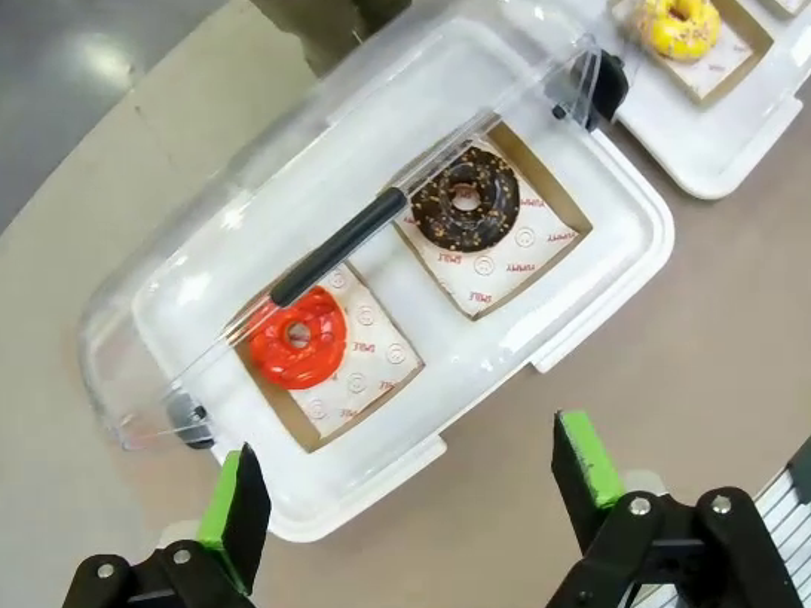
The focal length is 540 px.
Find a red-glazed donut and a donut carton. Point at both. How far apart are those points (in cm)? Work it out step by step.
Red-glazed donut: at (299, 341), depth ≈ 46.4 cm
Donut carton: at (480, 278), depth ≈ 44.7 cm
Difference across the image ≈ 16.4 cm
Depth difference = 46.4 - 44.7 = 1.7 cm
Straight-line distance = sqrt(difference across the image^2 + depth difference^2) = sqrt(16.4^2 + 1.7^2) = 16.5 cm
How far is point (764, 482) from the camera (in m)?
0.374
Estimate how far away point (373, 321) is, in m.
0.476
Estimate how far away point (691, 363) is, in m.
0.409
